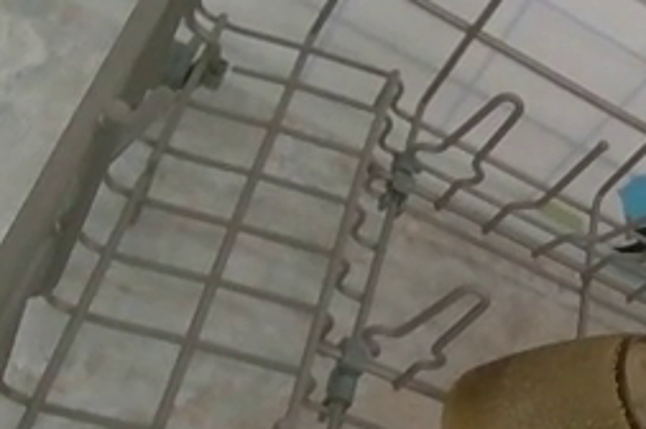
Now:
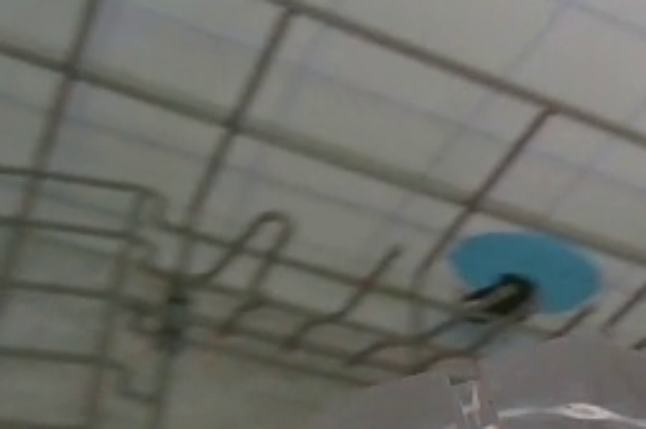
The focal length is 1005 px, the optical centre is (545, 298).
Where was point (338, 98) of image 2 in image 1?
[564, 22]
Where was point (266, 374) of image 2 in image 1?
[464, 247]
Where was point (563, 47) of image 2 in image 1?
out of view
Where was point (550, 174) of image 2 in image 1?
out of view
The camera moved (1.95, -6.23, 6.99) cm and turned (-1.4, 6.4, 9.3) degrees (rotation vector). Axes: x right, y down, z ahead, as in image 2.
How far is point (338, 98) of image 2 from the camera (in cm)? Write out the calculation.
Match in image 1: (564, 22)
Lens distortion: small
Without the rotation = (564, 22) rotated by (1.4, -6.4, -9.3) degrees = (404, 3)
Shift in y = 3 - 98 = -95 px
Pixels from centre = 3 - 298 = -295 px
Depth = (focal length · move down - pixels from centre · move ahead) / shift = (1005 · (-6.23) - (-295) · 6.99) / (-95) = (-6261.15 - (-2062.05)) / (-95) = -4199.1 / (-95) = 44.2 cm
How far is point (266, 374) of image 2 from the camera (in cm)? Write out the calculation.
Match in image 1: (464, 247)
Lens distortion: small
Without the rotation = (464, 247) rotated by (1.4, -6.4, -9.3) degrees = (340, 245)
Shift in y = 245 - 374 = -129 px
Pixels from centre = 245 - 298 = -53 px
Depth = (focal length · move down - pixels from centre · move ahead) / shift = (1005 · (-6.23) - (-53) · 6.99) / (-129) = (-6261.15 - (-370.47)) / (-129) = -5890.68 / (-129) = 45.7 cm
